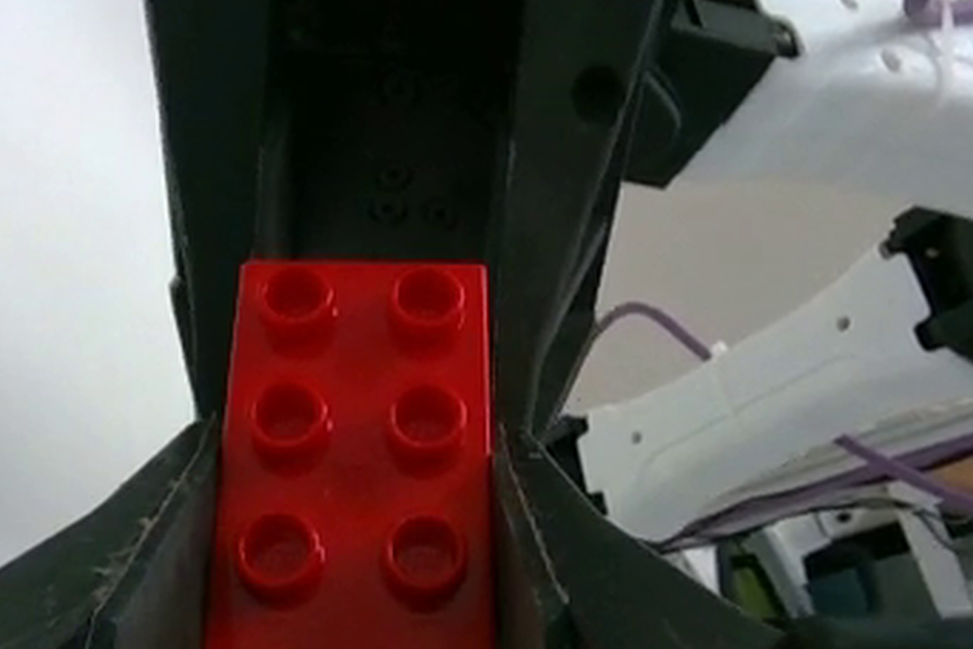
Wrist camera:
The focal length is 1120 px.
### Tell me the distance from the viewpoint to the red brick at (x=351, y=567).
about 12.2 centimetres

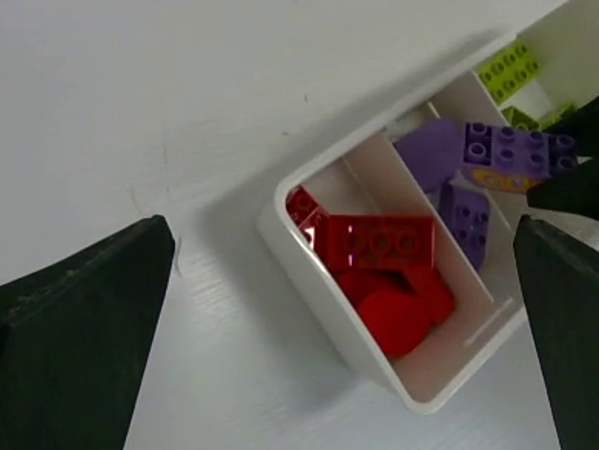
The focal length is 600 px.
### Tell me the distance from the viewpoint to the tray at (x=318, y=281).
about 31.6 centimetres

